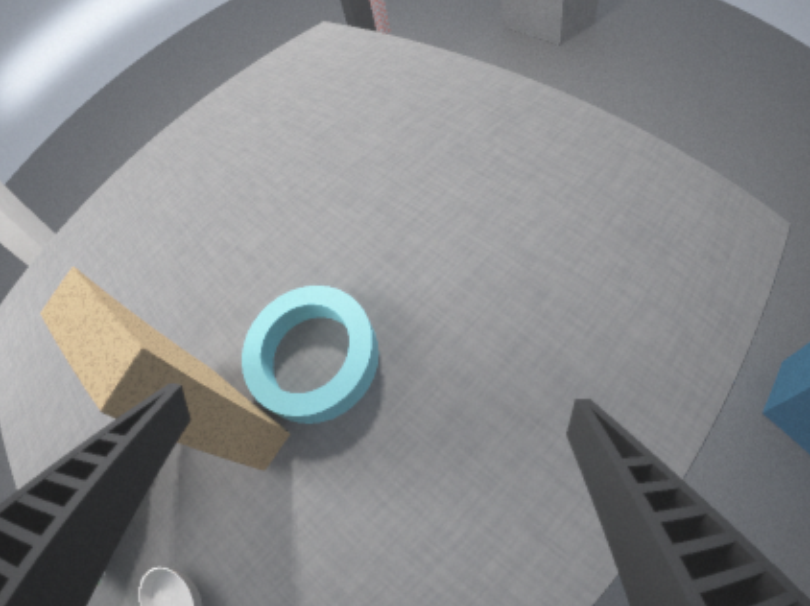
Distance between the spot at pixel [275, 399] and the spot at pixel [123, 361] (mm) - 153 mm
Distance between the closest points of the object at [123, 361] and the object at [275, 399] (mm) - 6 mm
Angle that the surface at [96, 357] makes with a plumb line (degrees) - 90°
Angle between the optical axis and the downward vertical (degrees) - 30°
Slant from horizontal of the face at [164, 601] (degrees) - 1°
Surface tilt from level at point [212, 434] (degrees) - 90°
